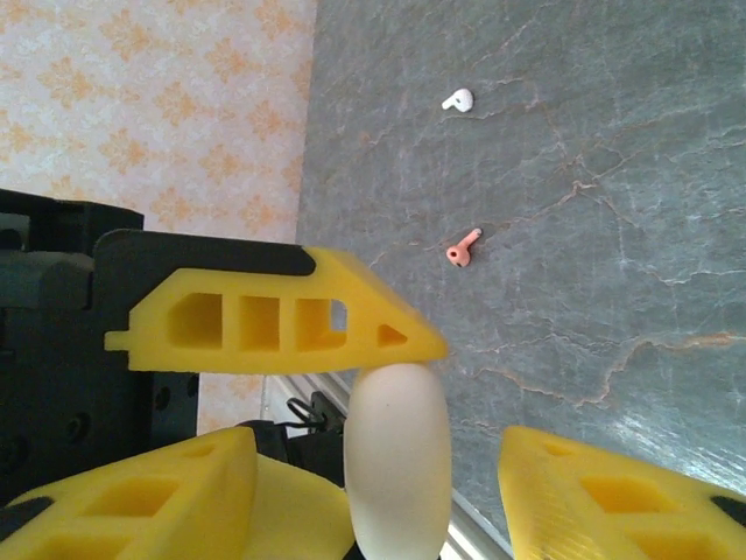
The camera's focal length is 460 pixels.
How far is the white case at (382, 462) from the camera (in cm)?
9.0
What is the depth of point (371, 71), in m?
0.471
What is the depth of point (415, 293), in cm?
40.4
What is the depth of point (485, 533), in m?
0.329
